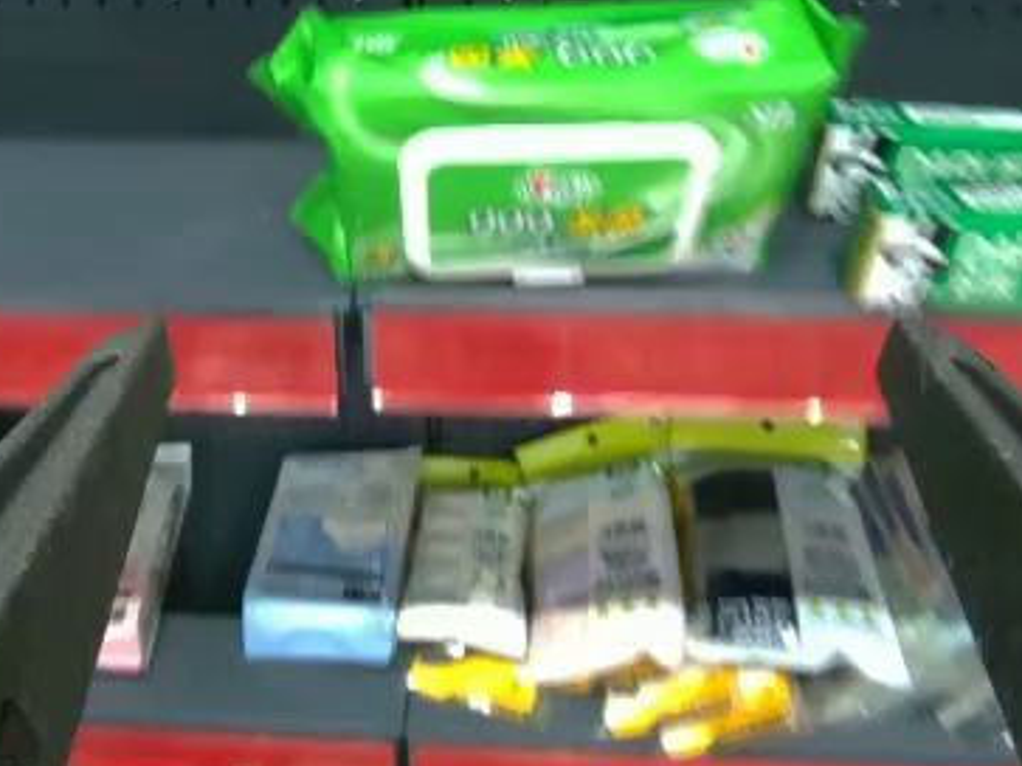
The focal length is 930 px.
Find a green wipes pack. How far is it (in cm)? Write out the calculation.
Pixel: (570, 139)
Edge pixels: (329, 153), (818, 124)
Span in the image = √((818 - 329)² + (153 - 124)²) = 490 px
Actual span ≈ 18.0 cm
Distance = focal length × actual span / span in the image = 930 × 18.0 / 490 = 34.2 cm
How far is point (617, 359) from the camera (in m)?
0.39
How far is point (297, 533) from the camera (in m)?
0.79
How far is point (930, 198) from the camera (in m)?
0.37
